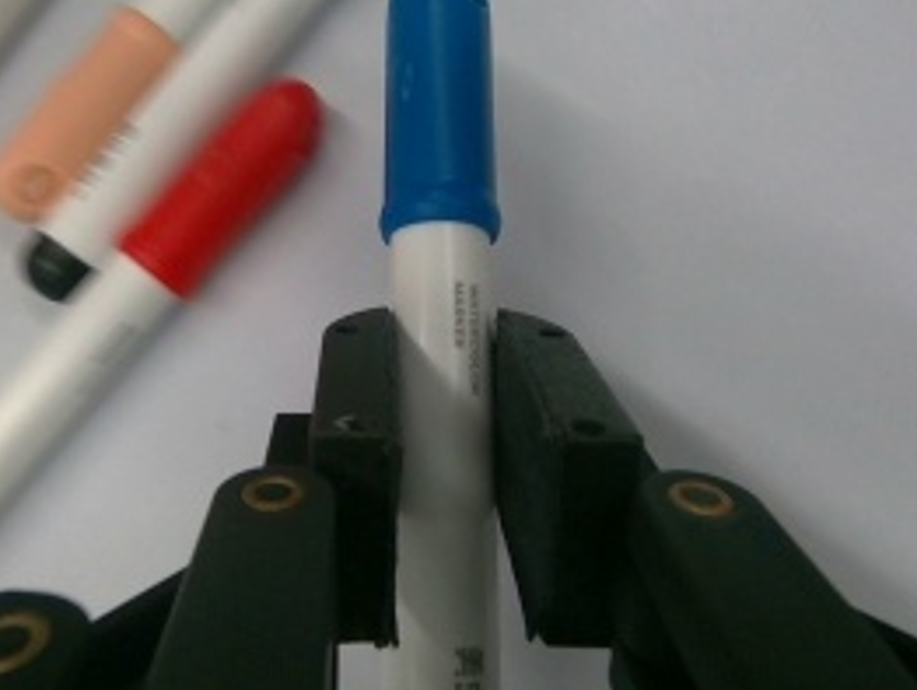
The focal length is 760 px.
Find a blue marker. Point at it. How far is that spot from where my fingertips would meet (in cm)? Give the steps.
Where the fingertips would meet: at (427, 360), depth ≈ 11.2 cm
Blue marker: at (439, 246), depth ≈ 9.7 cm
Forward = object depth - fingertip depth = 9.7 - 11.2 = -1.5 cm
Right of the fingertips ≈ 0.0 cm
Down from the fingertips ≈ -1.5 cm
Total distance = sqrt(forward^2 + right^2 + down^2) = sqrt((-1.5)^2 + 0.0^2 + (-1.5)^2) = 2.1 cm
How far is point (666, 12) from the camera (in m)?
0.16
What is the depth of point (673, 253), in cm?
14.5
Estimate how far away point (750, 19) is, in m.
0.16
